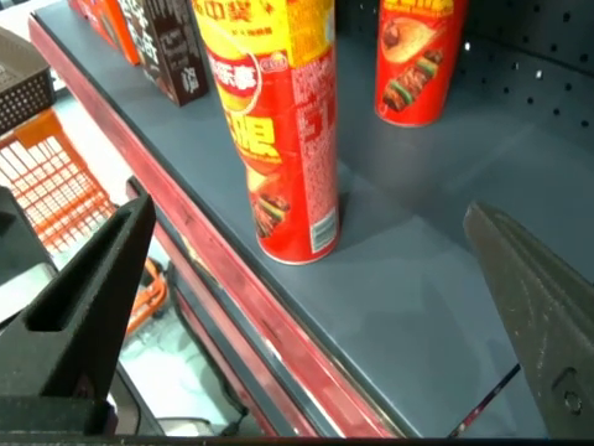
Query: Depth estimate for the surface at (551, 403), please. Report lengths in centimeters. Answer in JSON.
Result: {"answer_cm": 8.6}
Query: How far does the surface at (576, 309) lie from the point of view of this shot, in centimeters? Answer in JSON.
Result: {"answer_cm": 8.2}
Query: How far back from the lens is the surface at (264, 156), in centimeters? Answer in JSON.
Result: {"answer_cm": 24.3}
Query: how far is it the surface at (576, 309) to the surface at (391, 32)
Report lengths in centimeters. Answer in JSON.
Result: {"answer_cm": 33.5}
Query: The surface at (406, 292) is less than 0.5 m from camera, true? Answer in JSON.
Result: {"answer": true}
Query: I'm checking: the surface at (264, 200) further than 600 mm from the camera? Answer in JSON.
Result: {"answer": false}
